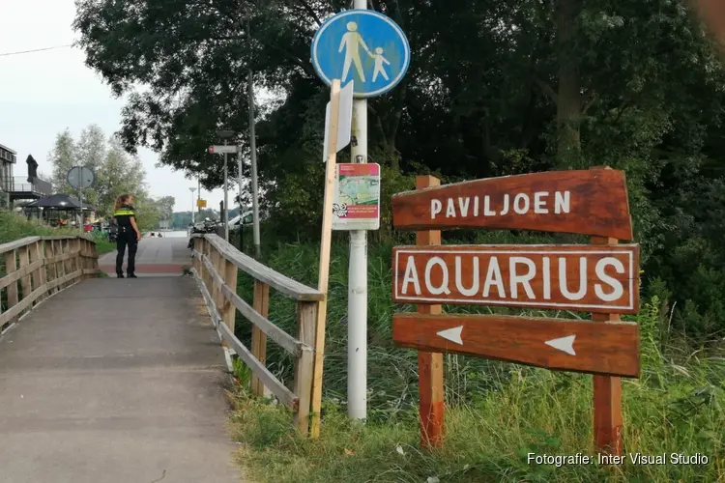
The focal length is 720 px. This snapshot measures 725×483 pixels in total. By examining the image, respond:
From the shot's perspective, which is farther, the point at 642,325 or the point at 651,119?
the point at 651,119

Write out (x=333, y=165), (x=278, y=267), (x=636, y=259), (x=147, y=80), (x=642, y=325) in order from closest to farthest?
(x=636, y=259), (x=333, y=165), (x=642, y=325), (x=278, y=267), (x=147, y=80)

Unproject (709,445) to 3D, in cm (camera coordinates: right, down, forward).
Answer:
(149, 88, 312)

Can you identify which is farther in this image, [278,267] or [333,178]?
[278,267]

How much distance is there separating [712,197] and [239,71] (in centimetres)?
1234

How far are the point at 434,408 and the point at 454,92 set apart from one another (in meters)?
17.3

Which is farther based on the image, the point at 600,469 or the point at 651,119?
the point at 651,119

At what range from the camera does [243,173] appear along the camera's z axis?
30.6 meters

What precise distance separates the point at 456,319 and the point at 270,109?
23.3 m

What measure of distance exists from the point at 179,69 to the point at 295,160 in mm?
4138

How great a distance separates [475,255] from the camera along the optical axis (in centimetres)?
373

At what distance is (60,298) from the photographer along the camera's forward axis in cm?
1067

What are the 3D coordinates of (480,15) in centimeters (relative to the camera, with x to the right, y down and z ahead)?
(289, -551, 1769)

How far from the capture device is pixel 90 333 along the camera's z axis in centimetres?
789

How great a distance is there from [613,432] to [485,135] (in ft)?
64.9

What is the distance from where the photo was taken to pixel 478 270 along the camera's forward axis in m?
3.71

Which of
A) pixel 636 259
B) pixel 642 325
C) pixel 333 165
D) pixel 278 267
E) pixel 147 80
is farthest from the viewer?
pixel 147 80

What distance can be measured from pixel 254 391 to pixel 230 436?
978mm

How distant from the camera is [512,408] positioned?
4496mm

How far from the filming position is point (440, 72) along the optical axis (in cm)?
1958

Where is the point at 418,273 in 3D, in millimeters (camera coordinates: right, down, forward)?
(310, 181, 4039)

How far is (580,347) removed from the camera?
3312 mm

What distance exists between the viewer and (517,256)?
3.55 meters
